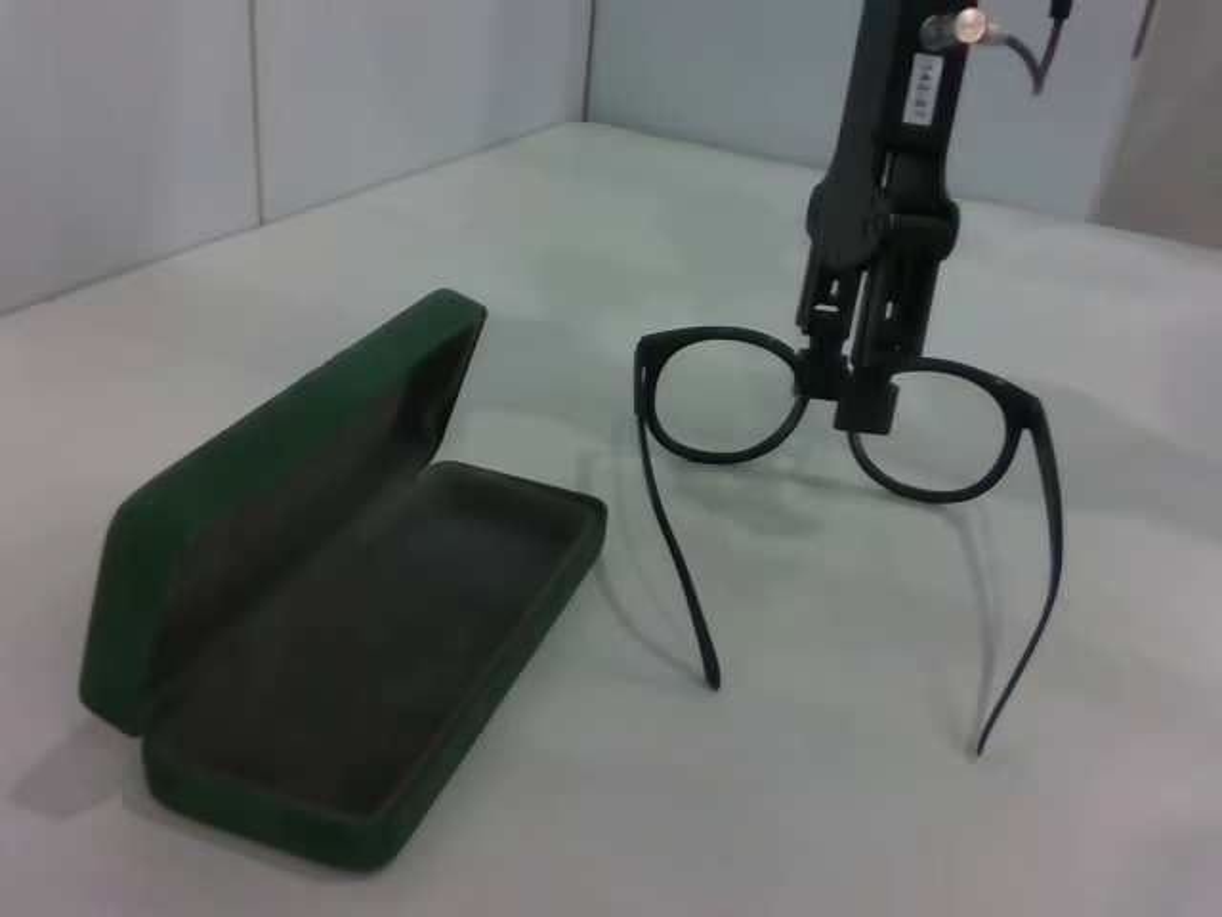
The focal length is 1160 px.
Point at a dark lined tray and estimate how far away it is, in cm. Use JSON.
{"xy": [335, 650], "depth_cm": 31.7}
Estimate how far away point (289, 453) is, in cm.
26.9
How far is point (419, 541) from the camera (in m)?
0.37
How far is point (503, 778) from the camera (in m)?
0.29
